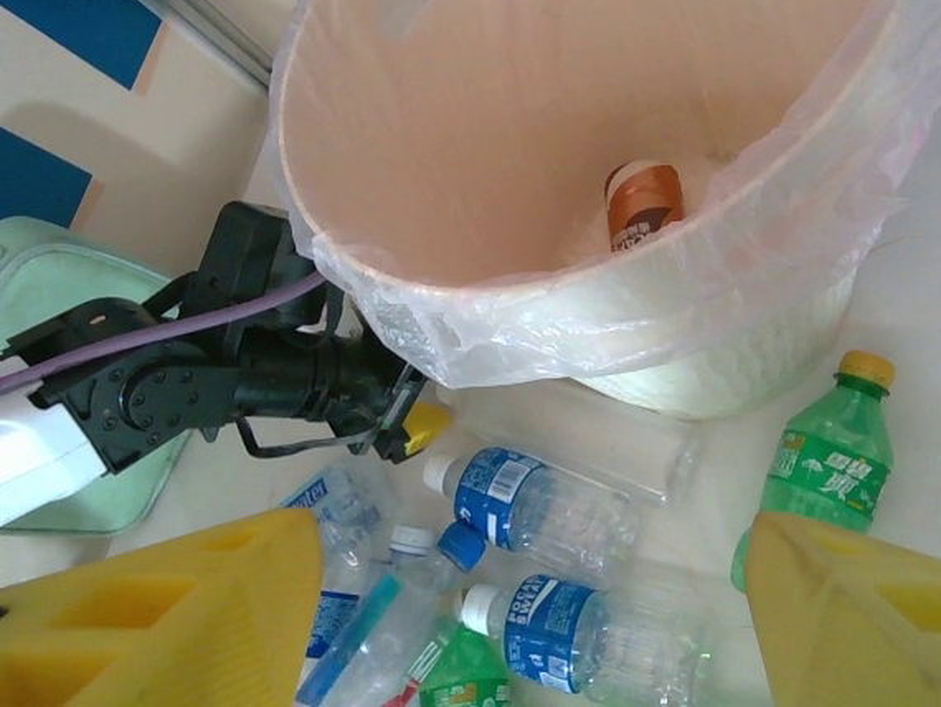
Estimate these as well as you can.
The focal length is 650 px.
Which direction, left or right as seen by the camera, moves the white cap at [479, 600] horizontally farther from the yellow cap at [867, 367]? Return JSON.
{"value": "left"}
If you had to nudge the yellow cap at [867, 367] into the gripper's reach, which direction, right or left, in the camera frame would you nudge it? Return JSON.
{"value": "left"}
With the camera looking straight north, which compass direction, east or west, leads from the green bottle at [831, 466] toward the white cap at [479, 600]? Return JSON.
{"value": "west"}
